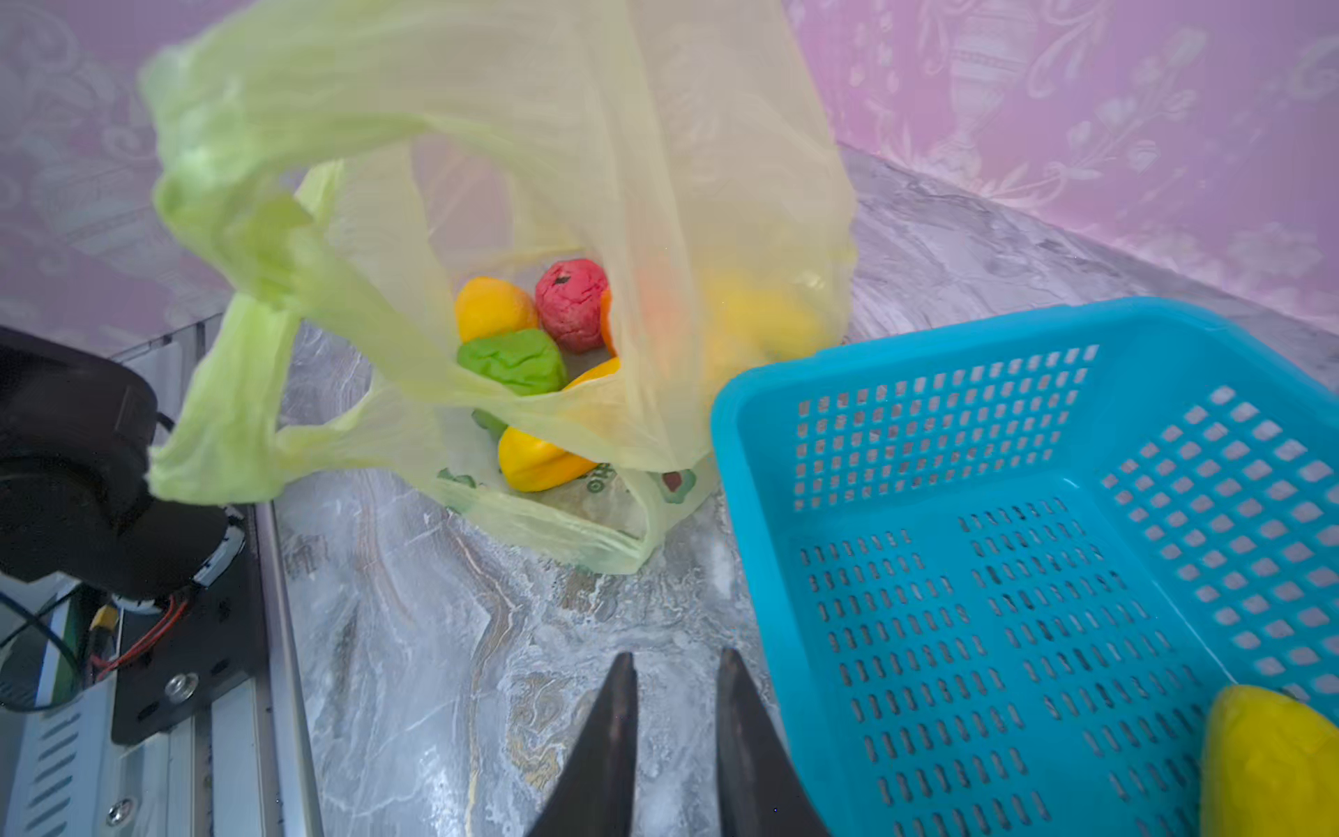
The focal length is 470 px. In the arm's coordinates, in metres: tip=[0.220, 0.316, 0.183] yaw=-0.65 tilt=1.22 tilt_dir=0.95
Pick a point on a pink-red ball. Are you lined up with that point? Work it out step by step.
Pink-red ball: pixel (573, 305)
Spot straight below the gripper: (697, 788)
Error right in the image: about -0.084 m
Error up in the image: about 0.285 m
Image right, in the arm's axes = (cos(yaw), sin(yaw)) = (cos(-0.65), sin(-0.65)) = (0.796, -0.605)
Image up, in the arm's axes = (-sin(yaw), cos(yaw)) = (0.605, 0.796)
Move = error right * image right + error up * image up = -0.084 * (0.796, -0.605) + 0.285 * (0.605, 0.796) = (0.106, 0.278) m
New position = tip + move = (0.220, 0.316) + (0.106, 0.278) = (0.326, 0.594) m
Length of the move = sqrt(0.106^2 + 0.278^2) = 0.298 m
Lined up (within 0.02 m)? 0.298 >= 0.02, so no
